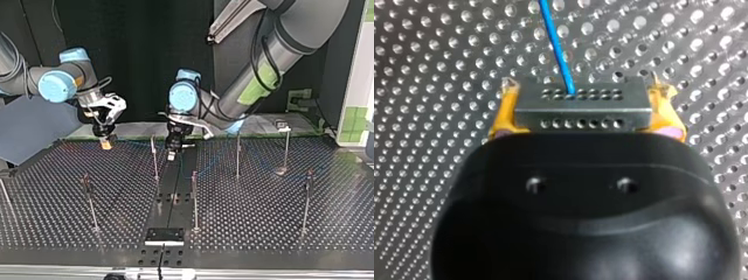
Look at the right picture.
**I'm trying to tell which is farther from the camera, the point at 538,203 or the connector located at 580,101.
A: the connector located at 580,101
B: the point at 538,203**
A

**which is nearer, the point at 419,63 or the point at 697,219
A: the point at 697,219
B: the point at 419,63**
A

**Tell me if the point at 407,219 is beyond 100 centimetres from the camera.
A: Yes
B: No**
B

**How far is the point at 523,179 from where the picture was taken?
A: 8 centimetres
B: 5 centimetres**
A

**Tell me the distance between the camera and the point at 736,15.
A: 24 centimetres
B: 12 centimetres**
A

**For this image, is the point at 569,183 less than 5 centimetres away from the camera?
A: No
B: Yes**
A

